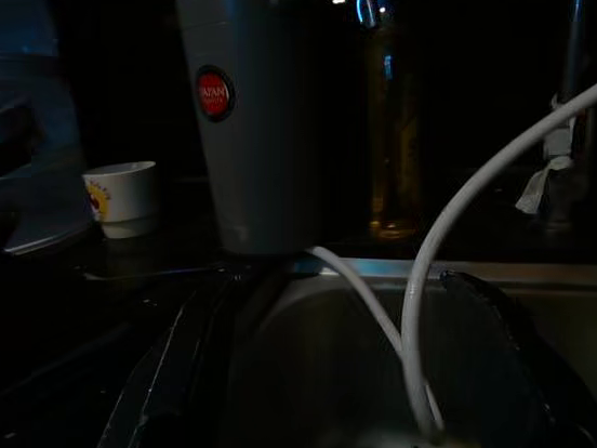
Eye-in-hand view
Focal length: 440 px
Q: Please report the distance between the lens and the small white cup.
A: approx. 51.4 cm
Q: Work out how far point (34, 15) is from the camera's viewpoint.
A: approx. 52.8 cm
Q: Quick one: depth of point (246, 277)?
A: approx. 40.2 cm
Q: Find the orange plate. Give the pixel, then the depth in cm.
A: no orange plate in view
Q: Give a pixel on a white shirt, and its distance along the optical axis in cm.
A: no white shirt in view
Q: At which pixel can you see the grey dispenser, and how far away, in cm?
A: (255, 132), 39.2 cm
